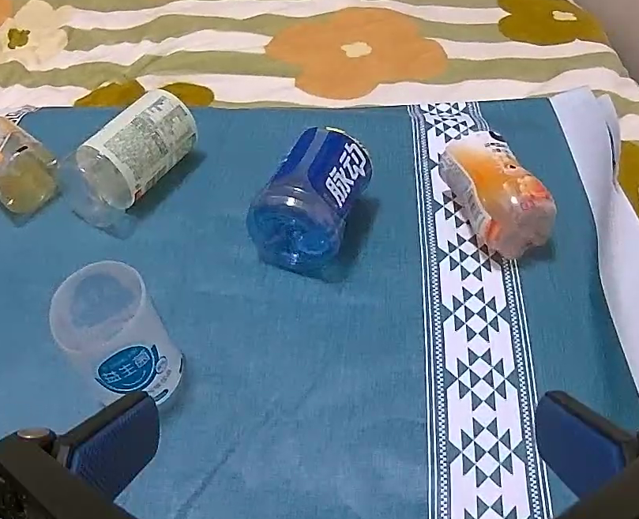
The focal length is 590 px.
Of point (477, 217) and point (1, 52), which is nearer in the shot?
point (477, 217)

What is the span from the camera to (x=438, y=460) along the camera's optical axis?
0.311 m

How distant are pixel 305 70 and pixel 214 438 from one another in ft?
2.245

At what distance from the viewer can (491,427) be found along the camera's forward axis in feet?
1.061

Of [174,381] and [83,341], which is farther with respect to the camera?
[174,381]

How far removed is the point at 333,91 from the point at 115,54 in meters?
0.403

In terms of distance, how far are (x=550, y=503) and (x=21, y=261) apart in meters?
0.399

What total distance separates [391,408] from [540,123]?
0.326 meters

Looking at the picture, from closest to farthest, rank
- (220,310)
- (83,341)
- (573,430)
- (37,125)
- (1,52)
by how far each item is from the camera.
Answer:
(573,430), (83,341), (220,310), (37,125), (1,52)

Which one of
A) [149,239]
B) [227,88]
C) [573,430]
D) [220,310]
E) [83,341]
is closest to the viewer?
[573,430]

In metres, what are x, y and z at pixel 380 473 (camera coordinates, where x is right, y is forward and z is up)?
(0.033, 0.308, -0.117)

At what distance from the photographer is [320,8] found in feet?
3.283

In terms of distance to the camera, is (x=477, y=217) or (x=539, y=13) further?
(x=539, y=13)

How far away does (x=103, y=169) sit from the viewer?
0.408m

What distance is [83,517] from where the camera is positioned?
66 mm

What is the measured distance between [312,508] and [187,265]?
193mm

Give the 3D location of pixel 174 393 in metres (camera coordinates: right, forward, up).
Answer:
(-0.088, 0.341, -0.080)

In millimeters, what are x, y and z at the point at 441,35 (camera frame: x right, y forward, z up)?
(207, 948, 385)

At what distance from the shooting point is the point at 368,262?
408 millimetres

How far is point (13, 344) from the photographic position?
0.361 m

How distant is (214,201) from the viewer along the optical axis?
450 mm

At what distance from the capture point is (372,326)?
0.374 metres

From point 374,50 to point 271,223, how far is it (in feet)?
2.079
